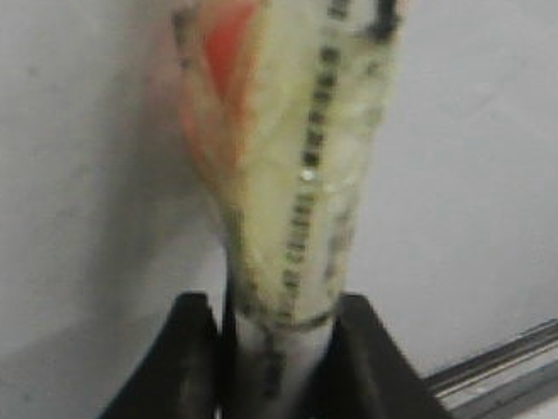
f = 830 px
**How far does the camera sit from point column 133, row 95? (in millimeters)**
roughly 102 mm

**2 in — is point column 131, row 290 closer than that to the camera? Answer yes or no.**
no

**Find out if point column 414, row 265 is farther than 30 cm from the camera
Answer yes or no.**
no

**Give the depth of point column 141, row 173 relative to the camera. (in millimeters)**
roughly 110 mm

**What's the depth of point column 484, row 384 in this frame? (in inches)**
roughly 8.3 in

